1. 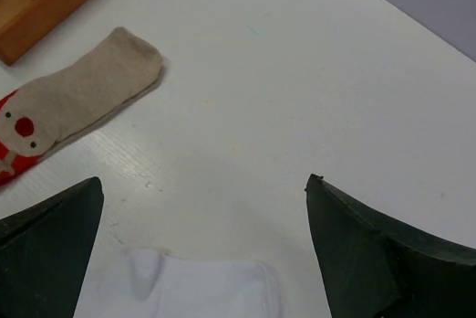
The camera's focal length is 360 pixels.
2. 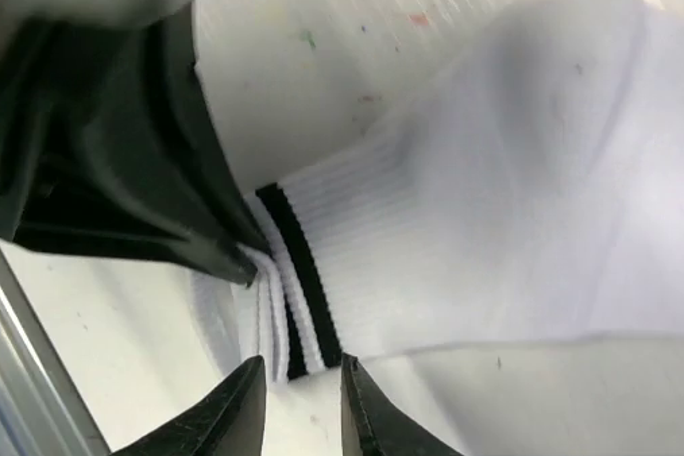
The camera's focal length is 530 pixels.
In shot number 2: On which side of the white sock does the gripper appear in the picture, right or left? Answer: Left.
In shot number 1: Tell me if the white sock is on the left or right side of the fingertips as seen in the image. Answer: Left.
